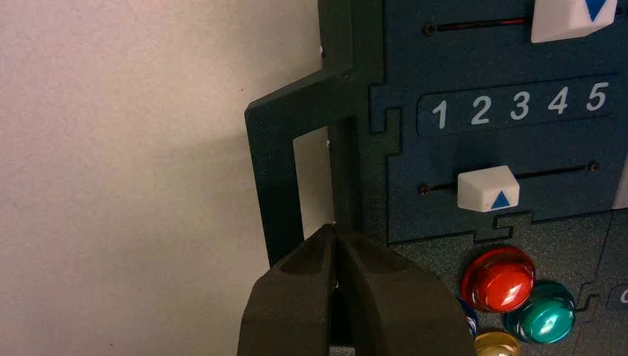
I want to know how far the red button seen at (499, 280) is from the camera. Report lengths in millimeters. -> 134 mm
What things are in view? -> A dark panel with two white sliders, the numbers 1 to 5, colored round buttons, a black handle and dark gripper fingers are in view.
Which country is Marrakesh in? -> Marrakesh is in Morocco.
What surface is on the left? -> It is a plain, pale, smooth surface with a slightly beige tint.
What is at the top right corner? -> It is a white slider knob with a blue triangle on it.
